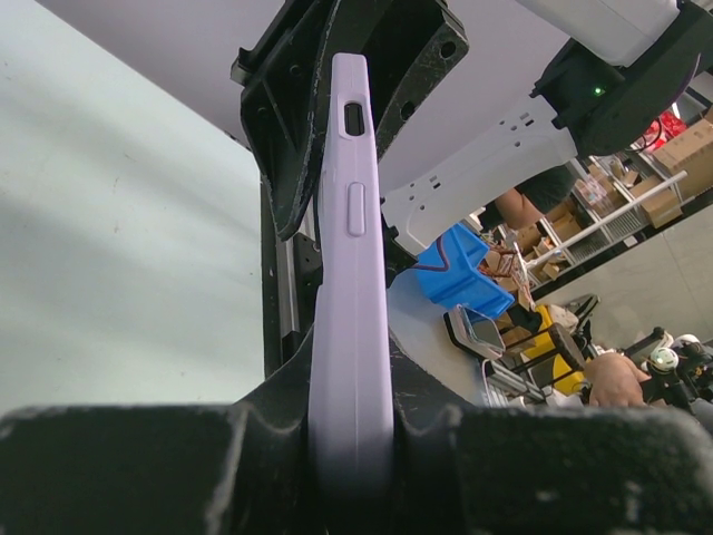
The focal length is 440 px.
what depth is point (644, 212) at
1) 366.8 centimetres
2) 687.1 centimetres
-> 1
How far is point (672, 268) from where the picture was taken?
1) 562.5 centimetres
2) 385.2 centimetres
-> 2
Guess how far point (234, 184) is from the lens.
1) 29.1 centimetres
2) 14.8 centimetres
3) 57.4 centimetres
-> 3
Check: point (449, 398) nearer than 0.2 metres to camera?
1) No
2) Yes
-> 2
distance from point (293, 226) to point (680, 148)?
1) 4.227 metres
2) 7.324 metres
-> 1
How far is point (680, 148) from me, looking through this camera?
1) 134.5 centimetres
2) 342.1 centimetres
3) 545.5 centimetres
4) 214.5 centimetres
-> 2
